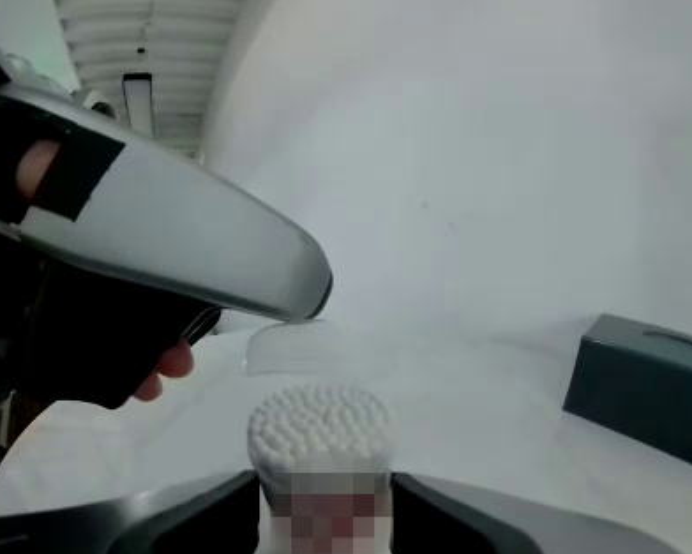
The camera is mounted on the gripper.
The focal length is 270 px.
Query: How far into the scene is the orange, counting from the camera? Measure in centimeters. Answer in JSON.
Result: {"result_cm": null}
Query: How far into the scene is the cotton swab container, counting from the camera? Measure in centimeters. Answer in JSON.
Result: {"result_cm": 9}
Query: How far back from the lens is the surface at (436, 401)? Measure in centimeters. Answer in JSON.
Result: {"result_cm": 22}
